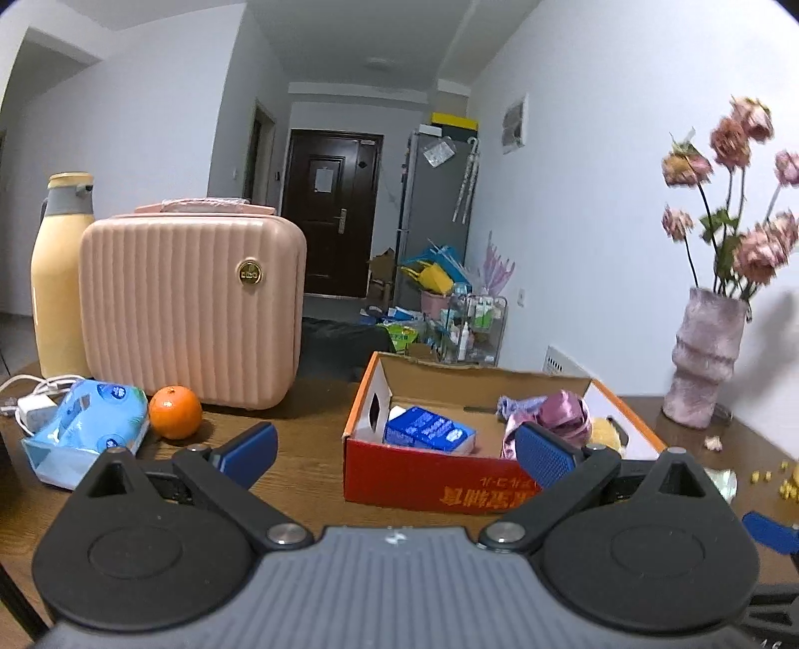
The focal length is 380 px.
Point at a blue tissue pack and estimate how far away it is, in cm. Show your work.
Position in the image: (430, 429)
Edge pixels: (386, 423), (475, 436)
Size in pixels = √((475 - 386)² + (436 - 423)²) = 90 px
Actual size ≈ 8.6 cm
Distance from the camera = focal length · actual size / size in pixels = 380 · 8.6 / 90 = 36.3 cm
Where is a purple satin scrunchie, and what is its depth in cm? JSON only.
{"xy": [564, 414], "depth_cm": 32.5}
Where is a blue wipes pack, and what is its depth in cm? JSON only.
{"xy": [88, 425], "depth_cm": 24.6}
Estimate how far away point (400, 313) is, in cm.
289.6
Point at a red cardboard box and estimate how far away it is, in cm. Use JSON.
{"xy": [424, 478], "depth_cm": 29.7}
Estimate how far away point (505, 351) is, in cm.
200.7
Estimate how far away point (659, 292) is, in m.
0.867
